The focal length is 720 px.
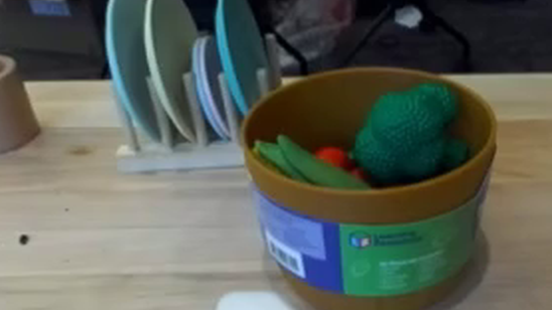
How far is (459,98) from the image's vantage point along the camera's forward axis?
0.418m

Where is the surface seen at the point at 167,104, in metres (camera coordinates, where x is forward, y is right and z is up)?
(0.522, -0.071, 0.034)

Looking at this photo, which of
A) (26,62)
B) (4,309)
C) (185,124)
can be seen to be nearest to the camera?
(4,309)

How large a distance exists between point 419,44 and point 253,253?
250.8cm

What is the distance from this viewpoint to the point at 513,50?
108.04 inches

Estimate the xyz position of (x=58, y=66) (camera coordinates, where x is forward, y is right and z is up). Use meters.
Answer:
(3.002, -0.808, 0.330)

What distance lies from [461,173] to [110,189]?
295 mm

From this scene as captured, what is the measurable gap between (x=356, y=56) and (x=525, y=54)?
0.656 metres

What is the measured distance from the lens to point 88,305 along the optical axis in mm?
447

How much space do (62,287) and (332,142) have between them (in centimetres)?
18.6

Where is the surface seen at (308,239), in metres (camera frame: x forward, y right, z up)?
(0.370, 0.017, -0.043)

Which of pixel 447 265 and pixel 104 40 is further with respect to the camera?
pixel 104 40

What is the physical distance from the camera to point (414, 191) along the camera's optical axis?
0.339m

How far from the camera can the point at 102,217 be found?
523 millimetres

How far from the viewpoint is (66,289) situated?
0.463 metres

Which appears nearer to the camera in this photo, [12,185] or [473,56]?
[12,185]

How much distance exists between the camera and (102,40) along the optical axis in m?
2.908

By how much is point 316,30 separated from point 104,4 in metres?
0.815

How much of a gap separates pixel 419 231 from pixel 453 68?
2.398m

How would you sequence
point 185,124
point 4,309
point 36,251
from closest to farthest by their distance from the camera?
point 4,309 → point 36,251 → point 185,124

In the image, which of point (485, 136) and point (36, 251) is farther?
point (36, 251)

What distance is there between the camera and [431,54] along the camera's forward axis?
277.2cm

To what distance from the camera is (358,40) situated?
2935 millimetres
